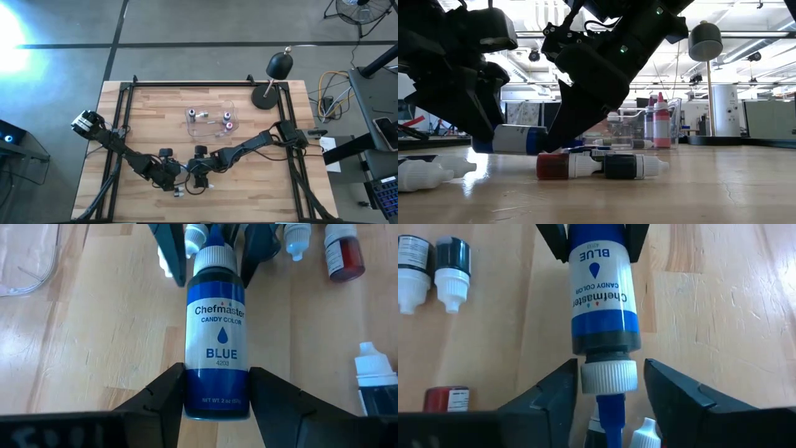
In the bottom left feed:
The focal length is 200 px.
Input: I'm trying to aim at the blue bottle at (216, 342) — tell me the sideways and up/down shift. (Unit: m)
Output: left 0.00 m, then up 0.02 m
